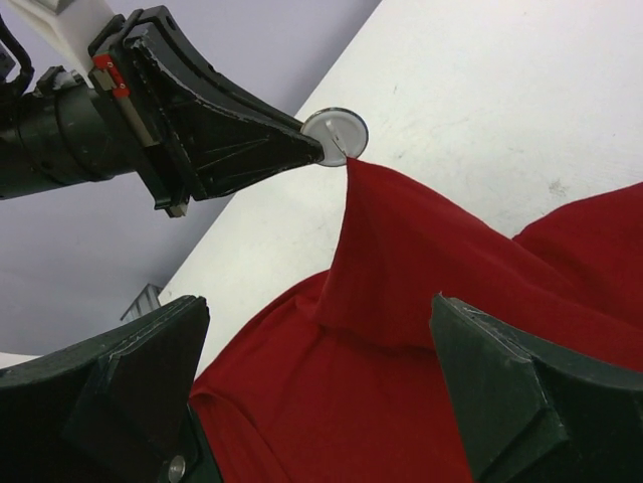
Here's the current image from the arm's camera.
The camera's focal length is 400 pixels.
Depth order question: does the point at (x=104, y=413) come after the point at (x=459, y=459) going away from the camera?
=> no
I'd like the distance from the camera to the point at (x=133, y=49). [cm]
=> Approximately 18.2 centimetres.
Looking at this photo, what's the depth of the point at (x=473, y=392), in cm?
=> The depth is 10.2 centimetres.
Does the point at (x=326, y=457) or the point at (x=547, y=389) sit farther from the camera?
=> the point at (x=326, y=457)
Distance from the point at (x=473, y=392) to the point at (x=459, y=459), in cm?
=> About 24.8 centimetres apart.
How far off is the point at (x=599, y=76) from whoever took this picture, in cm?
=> 38.1 centimetres or so.
